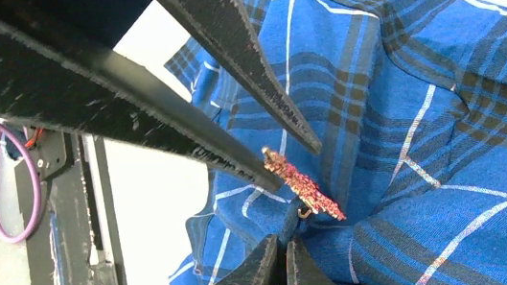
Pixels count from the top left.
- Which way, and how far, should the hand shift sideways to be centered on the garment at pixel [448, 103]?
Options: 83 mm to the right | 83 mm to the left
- 83 mm to the right
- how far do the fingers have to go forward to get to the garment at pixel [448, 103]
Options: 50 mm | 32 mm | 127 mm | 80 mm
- 80 mm
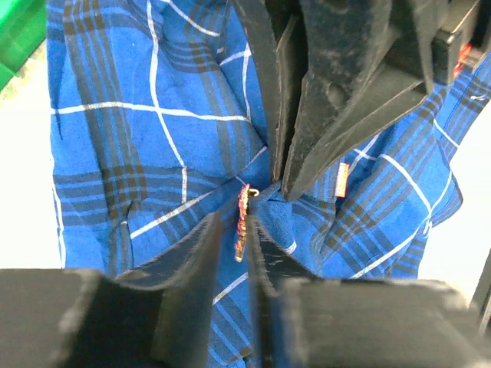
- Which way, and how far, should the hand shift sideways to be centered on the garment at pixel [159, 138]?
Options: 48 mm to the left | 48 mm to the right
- 48 mm to the left
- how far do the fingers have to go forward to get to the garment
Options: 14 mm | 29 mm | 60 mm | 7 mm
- 60 mm
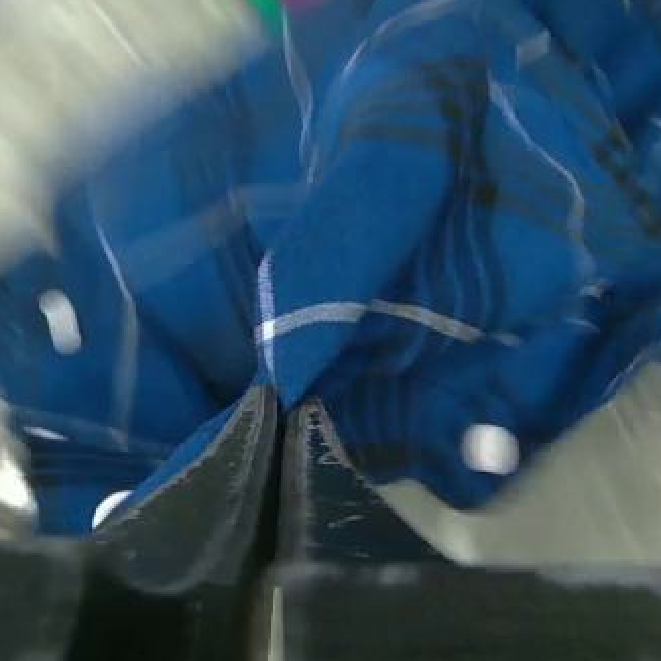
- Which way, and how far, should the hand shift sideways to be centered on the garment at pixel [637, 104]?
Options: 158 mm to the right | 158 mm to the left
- 158 mm to the right
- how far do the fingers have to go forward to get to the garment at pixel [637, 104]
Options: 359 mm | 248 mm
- 248 mm
